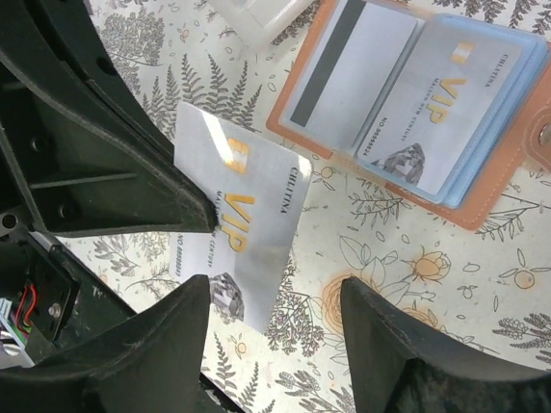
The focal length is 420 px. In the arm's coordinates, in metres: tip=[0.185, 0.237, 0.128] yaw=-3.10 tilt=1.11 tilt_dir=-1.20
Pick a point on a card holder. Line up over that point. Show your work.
Card holder: at (537, 134)
Spot straight below the gripper: (281, 287)
Offset right in the picture ~ 0.083 m
Offset up in the picture ~ 0.076 m
Picture right, in the arm's axes = (cos(yaw), sin(yaw)) = (cos(-3.10), sin(-3.10)) = (-0.999, -0.042)
Picture up, in the arm's axes = (-sin(yaw), cos(yaw)) = (0.042, -0.999)
Move = offset right * picture right + offset up * picture up = 0.083 * (-0.999, -0.042) + 0.076 * (0.042, -0.999) = (-0.080, -0.079) m
New position = tip + move = (0.185, 0.237) + (-0.080, -0.079) = (0.105, 0.158) m
Length of the move = sqrt((-0.080)**2 + (-0.079)**2) = 0.112 m
Lined up already (within 0.02 m)? 0.112 >= 0.02, so no
